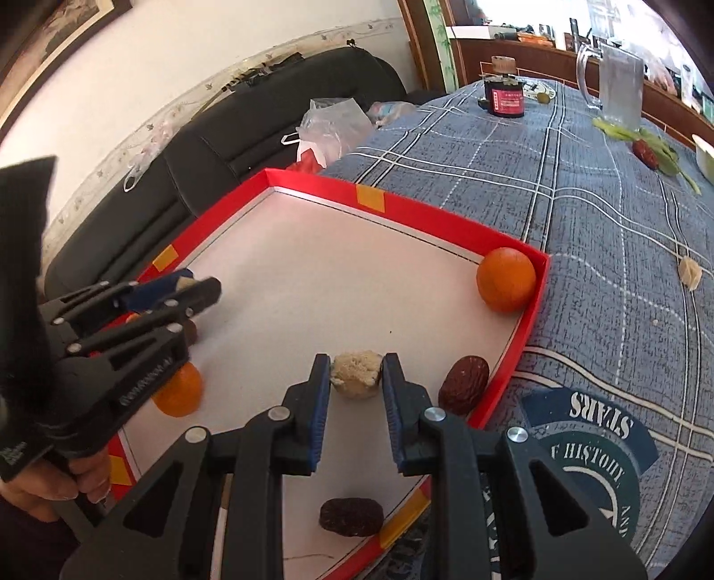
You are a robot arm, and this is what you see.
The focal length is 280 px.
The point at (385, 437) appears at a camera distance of 0.110m.
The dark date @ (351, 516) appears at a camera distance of 0.079m.
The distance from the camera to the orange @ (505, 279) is 0.114m.
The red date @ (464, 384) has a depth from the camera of 0.103m.
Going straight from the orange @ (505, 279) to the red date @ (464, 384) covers 0.052m.
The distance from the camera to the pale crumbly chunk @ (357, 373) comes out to 0.113m.
